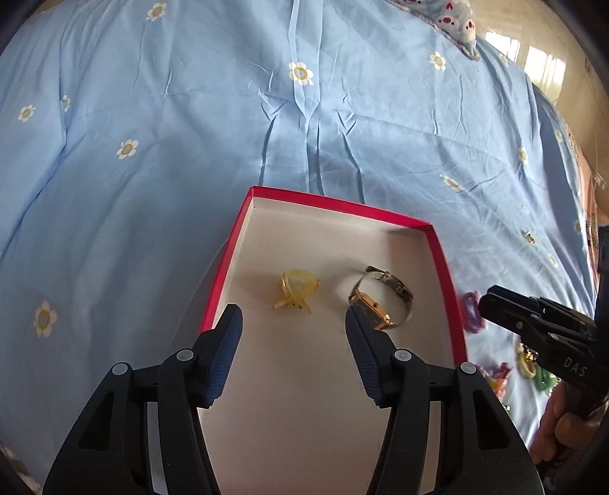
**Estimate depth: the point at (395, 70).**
32.6 cm.

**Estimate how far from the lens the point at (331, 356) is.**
16.8 cm.

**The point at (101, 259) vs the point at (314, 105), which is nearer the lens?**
The point at (101, 259).

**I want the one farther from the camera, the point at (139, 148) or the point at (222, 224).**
The point at (139, 148).

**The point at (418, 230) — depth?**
25.1 cm.

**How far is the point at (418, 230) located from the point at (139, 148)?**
45.0 cm.

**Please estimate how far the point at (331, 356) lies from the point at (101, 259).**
26.2 cm.

